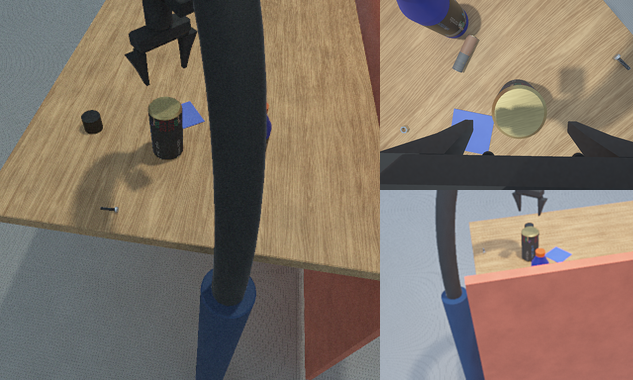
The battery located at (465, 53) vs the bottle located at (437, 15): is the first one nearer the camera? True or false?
false
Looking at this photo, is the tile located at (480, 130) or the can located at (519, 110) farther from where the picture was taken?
The tile, by depth.
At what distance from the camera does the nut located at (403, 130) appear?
It's 347 millimeters away.
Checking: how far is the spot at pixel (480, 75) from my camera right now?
Roughly 329 millimeters from the viewpoint.
